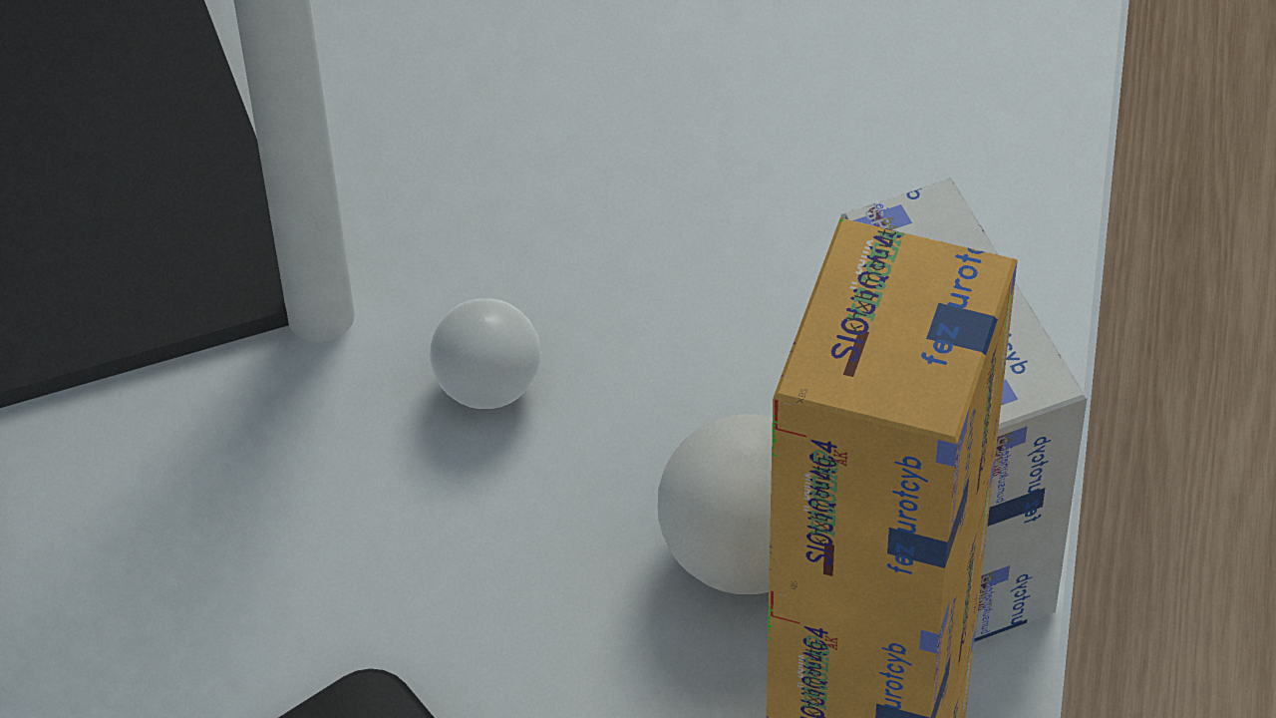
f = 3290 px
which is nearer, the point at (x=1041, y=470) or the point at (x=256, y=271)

The point at (x=1041, y=470).

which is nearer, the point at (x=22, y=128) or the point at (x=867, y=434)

The point at (x=867, y=434).

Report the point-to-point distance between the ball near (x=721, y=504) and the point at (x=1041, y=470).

Approximately 7.7cm.

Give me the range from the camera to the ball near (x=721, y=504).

Approximately 76.2cm.

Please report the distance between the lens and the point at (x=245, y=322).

Approximately 83.9cm.

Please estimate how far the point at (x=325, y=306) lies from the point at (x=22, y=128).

Approximately 11.0cm.

